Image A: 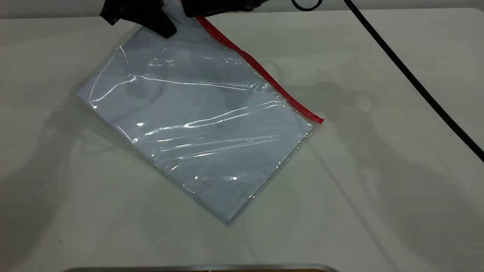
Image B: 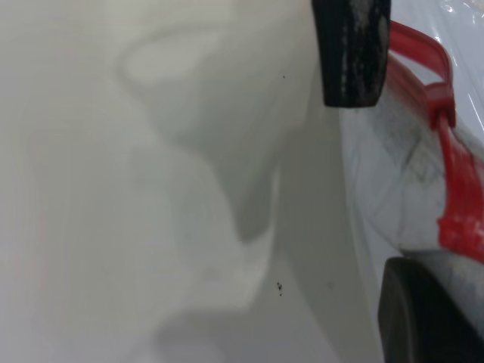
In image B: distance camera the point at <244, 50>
12.4 inches

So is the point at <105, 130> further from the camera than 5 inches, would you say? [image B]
Yes

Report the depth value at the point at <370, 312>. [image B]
10.7 inches

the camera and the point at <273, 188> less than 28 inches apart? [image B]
Yes

